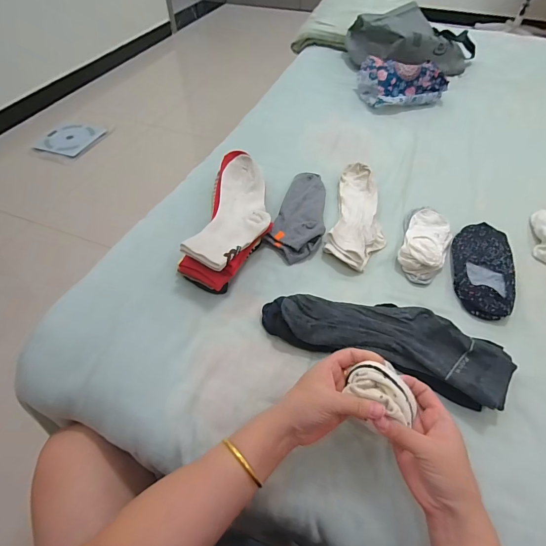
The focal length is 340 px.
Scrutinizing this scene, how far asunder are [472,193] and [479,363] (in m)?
0.406

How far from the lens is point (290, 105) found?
0.896 m

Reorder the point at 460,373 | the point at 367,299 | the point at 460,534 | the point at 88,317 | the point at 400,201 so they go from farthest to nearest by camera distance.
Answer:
the point at 400,201, the point at 367,299, the point at 88,317, the point at 460,373, the point at 460,534

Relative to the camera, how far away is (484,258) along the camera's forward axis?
22.23 inches

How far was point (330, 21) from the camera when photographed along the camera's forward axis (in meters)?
1.148

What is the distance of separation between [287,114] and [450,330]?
678mm

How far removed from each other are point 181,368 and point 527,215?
680 millimetres

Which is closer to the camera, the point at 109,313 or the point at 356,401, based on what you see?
the point at 356,401

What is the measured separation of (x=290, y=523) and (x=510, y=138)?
0.918 meters

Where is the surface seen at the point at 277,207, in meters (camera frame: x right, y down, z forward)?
(0.009, -0.122, 0.628)

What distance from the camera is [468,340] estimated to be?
43.7cm

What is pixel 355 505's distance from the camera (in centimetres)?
35.0

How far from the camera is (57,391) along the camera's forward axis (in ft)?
1.369

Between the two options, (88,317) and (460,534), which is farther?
(88,317)

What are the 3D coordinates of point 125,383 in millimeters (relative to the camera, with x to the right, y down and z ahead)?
(-183, 137, 417)

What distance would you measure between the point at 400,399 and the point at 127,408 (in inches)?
12.21

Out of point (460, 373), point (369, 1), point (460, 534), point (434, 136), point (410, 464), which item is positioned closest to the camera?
point (460, 534)

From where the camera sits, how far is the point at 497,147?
78.3cm

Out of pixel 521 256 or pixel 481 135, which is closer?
pixel 521 256

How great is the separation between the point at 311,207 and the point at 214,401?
1.224ft

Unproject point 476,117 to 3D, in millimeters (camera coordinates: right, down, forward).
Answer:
(525, -401, 871)

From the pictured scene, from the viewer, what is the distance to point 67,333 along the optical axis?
1.469ft

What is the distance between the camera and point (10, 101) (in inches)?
70.52
